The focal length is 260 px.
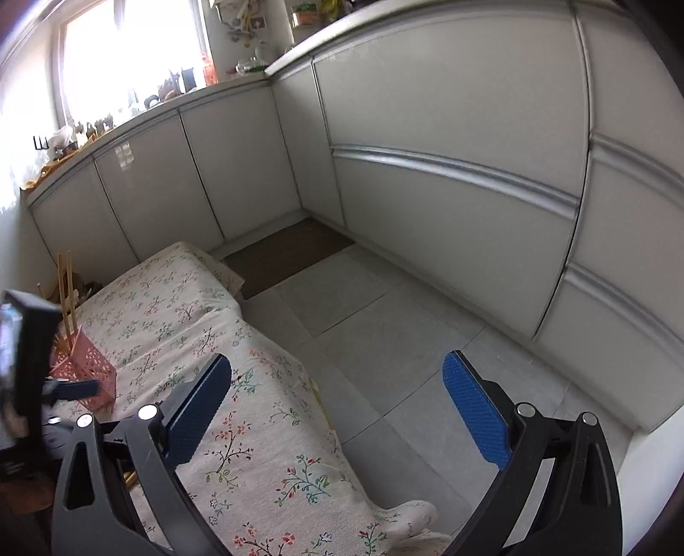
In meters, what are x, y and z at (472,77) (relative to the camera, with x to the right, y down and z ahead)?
(0.223, -0.339, 0.291)

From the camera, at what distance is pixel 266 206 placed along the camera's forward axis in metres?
1.126

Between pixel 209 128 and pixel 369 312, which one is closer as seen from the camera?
pixel 369 312

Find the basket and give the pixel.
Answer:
[90, 368]

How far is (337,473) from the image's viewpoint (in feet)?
0.592

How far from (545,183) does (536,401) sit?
0.448 meters

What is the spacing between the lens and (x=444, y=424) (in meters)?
0.449

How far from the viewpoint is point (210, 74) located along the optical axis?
102.8cm

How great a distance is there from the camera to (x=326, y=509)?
0.473ft

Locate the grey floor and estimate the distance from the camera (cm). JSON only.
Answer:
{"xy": [406, 342], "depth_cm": 63.1}

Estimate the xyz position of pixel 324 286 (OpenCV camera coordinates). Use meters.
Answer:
(-0.042, 0.010, 0.865)

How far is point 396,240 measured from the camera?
0.740 m

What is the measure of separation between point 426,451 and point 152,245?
1160mm

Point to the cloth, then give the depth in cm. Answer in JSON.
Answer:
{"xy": [265, 428], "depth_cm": 21.1}

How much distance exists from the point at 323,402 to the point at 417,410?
0.682ft

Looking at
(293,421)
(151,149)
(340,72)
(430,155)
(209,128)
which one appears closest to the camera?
(293,421)

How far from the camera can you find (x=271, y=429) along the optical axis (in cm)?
21.0

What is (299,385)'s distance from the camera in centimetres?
33.7

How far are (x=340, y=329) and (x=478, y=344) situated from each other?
0.367m

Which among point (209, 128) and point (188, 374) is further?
point (209, 128)
